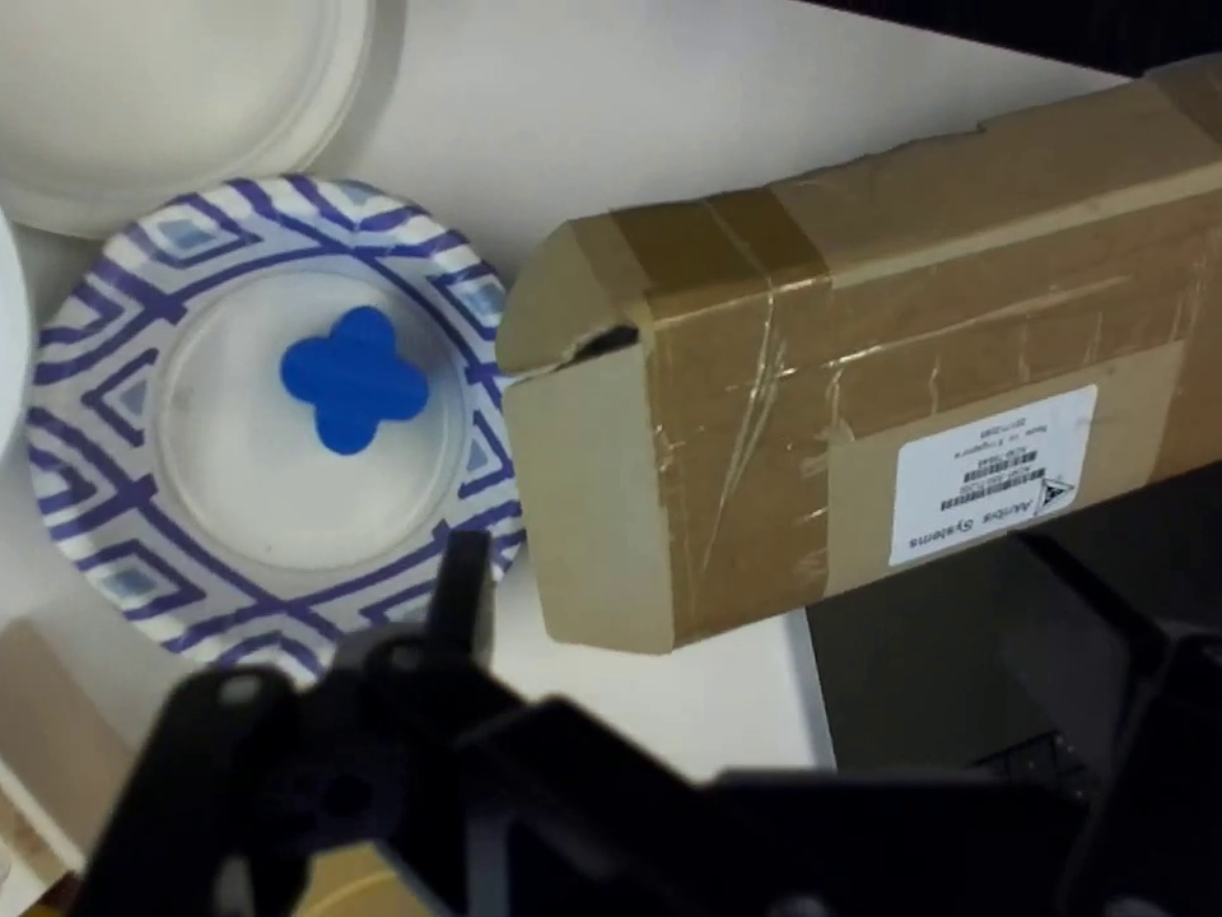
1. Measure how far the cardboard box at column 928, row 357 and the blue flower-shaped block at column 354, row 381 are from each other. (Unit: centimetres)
~17.2 cm.
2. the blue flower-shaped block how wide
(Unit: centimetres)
~3.1 cm.
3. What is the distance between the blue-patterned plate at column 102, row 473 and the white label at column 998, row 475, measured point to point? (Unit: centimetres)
~28.8 cm.
